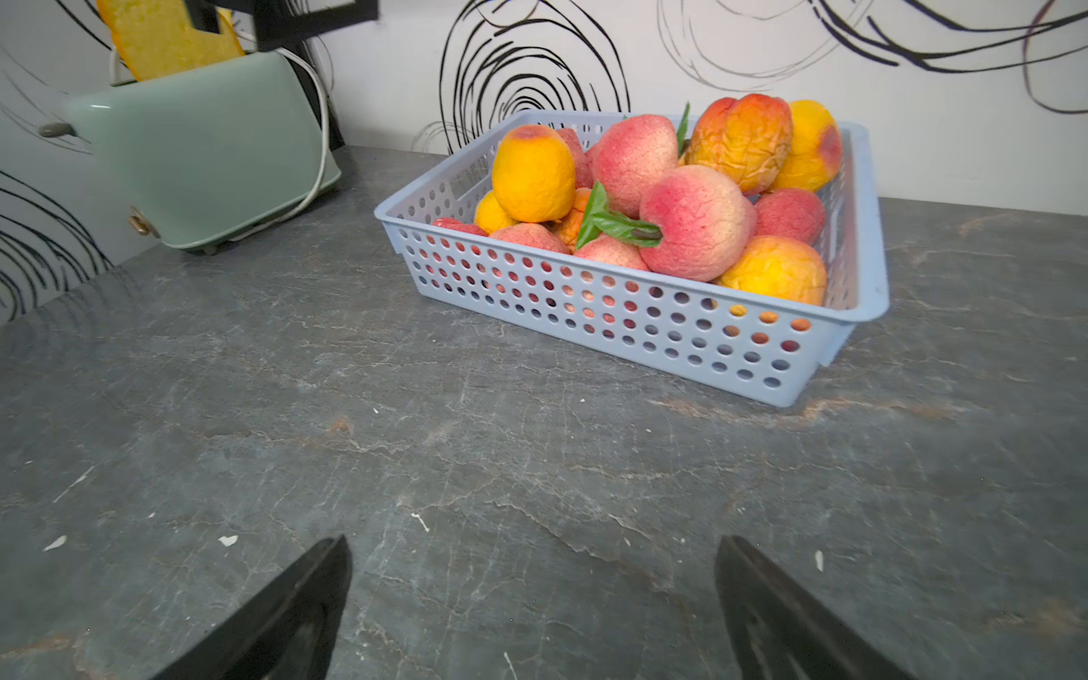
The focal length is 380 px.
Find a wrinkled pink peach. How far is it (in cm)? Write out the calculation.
Pixel: (697, 204)
Endpoints: (640, 211), (752, 233)
Span in the image = √((752 − 640)² + (233 − 211)²) = 114 px
True span ≈ 6.8 cm
Depth = focal length × true span ÷ span in the image = 380 × 6.8 ÷ 114 = 22.7 cm
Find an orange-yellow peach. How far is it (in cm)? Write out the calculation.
Pixel: (742, 135)
Endpoints: (702, 115), (785, 158)
Span in the image = √((785 − 702)² + (158 − 115)²) = 93 px
True span ≈ 6.6 cm
Depth = focal length × true span ÷ span in the image = 380 × 6.6 ÷ 93 = 27.0 cm
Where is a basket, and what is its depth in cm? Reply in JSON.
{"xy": [746, 343], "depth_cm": 22.0}
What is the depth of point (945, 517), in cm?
19.1
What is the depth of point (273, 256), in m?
0.457
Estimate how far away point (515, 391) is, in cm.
27.6
